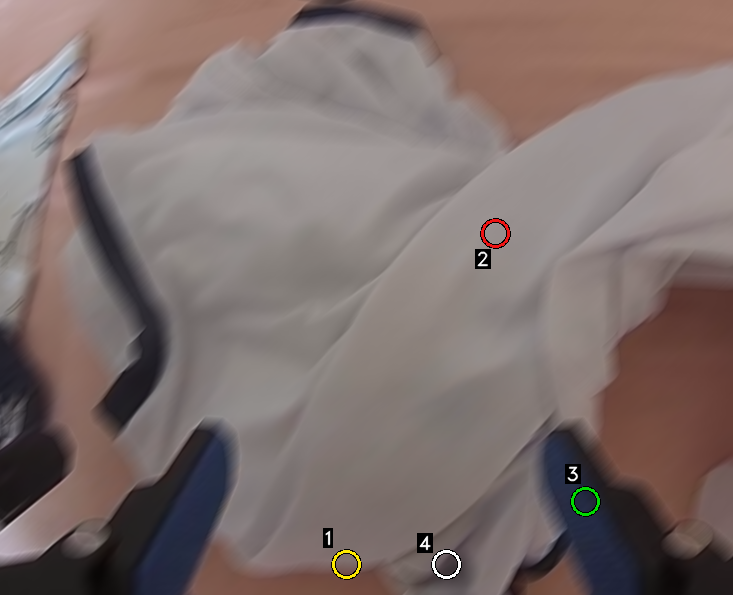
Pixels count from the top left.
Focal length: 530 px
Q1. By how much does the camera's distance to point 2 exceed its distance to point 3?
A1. 0.062 m

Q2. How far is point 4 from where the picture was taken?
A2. 0.146 m

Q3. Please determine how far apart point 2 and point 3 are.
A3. 0.082 m

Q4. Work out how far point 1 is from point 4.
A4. 0.031 m

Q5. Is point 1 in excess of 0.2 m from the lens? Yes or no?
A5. no

